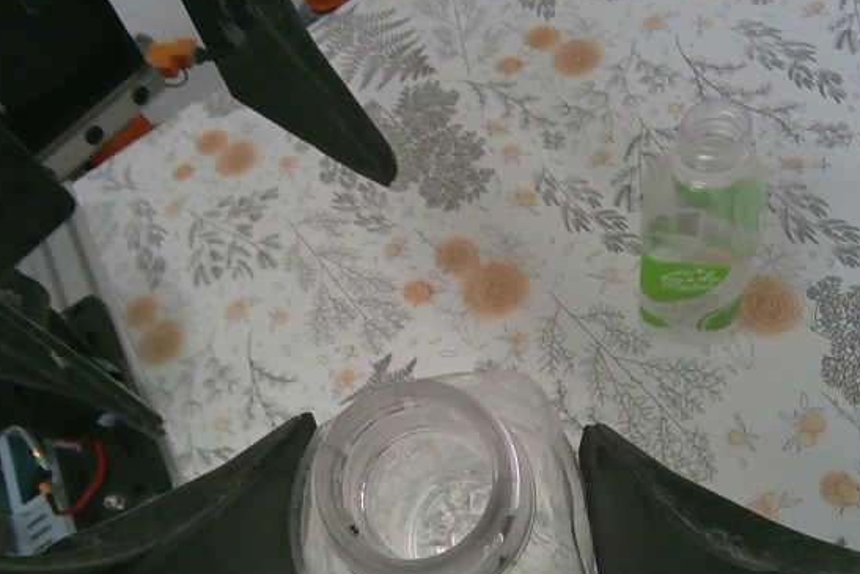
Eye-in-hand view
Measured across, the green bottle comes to 5.4 cm.
